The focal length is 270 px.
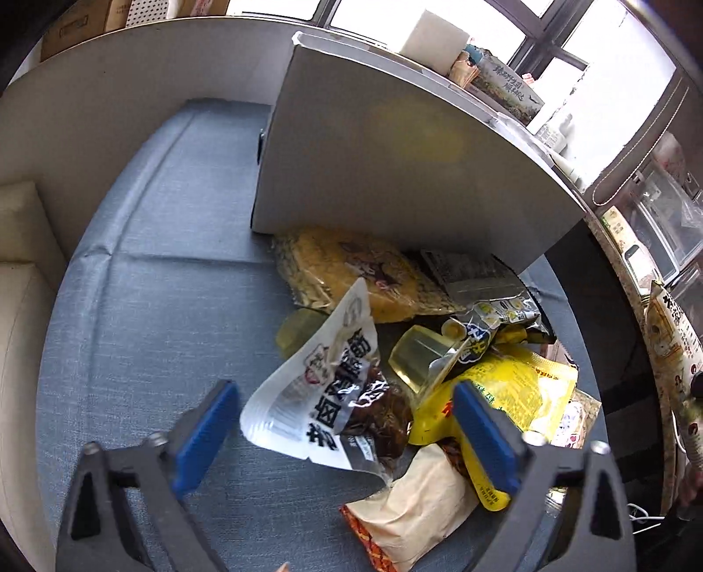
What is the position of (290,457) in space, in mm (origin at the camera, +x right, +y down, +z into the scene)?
(-26, 71, 110)

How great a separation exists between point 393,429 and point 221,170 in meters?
0.224

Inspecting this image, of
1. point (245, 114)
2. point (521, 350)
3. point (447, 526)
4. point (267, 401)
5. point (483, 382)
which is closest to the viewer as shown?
point (267, 401)

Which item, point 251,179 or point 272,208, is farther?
point 251,179

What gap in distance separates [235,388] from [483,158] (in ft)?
0.593

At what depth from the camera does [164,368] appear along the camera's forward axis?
107 millimetres

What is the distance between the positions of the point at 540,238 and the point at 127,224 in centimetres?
34.7

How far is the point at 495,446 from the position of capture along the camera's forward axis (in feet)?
0.222

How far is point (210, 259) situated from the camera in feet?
0.477

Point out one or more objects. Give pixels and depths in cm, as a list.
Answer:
- jelly cup (417, 357): 13.1 cm
- blue cloth (154, 308): 11.8 cm
- white open box (395, 154): 12.9 cm
- yellow bag (518, 387): 14.1 cm
- beige packet (421, 506): 9.7 cm

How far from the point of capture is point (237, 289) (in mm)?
143

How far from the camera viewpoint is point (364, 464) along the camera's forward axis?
0.088m

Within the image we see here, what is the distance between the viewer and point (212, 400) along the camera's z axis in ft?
0.285

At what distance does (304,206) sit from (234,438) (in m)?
0.134

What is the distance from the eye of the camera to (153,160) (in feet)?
0.548

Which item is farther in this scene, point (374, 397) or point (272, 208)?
point (272, 208)

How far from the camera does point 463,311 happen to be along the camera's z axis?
15.9cm

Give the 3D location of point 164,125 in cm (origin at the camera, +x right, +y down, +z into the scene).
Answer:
(-20.7, -20.3, 20.2)
